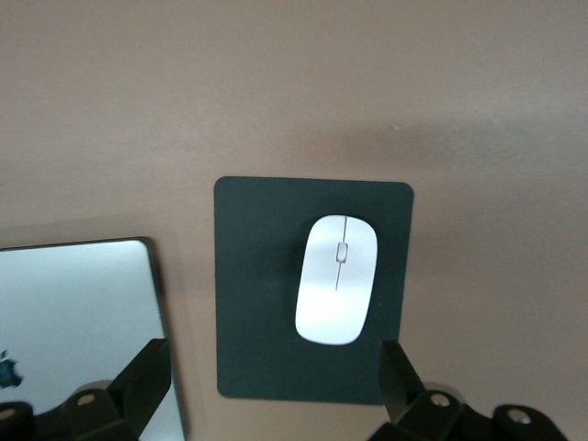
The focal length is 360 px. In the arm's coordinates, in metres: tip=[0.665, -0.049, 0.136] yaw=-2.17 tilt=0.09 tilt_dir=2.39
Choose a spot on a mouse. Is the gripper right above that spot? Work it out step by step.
Mouse: at (337, 275)
Where the gripper would land: (287, 266)
Gap right in the image: about 0.042 m
Gap up in the image: about -0.001 m
Image right, in the arm's axes = (cos(yaw), sin(yaw)) = (cos(-2.17), sin(-2.17)) = (-0.564, -0.826)
Image up, in the arm's axes = (-sin(yaw), cos(yaw)) = (0.826, -0.564)
Move = gap right * image right + gap up * image up = 0.042 * (-0.564, -0.826) + (-0.001) * (0.826, -0.564) = (-0.025, -0.034) m
New position = tip + move = (0.665, -0.049) + (-0.025, -0.034) = (0.640, -0.083) m
Length of the move = sqrt((-0.025)^2 + (-0.034)^2) = 0.042 m
Lined up (within 0.02 m)? 0.042 >= 0.02, so no
